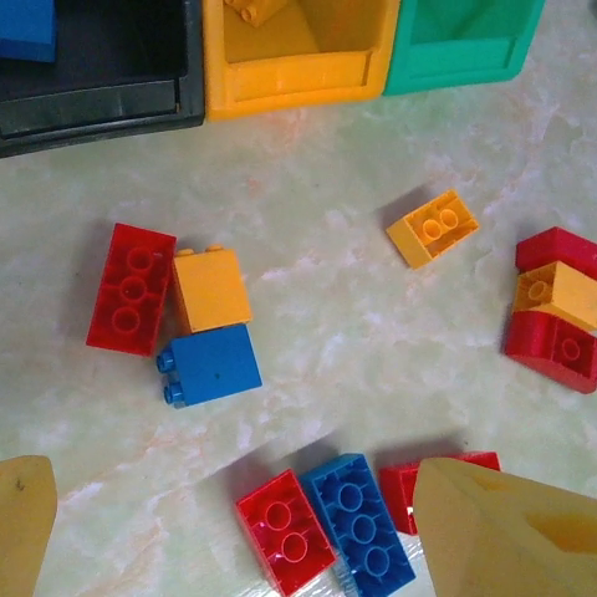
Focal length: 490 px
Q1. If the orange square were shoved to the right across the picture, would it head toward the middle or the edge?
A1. the edge

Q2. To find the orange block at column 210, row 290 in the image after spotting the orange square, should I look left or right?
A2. left

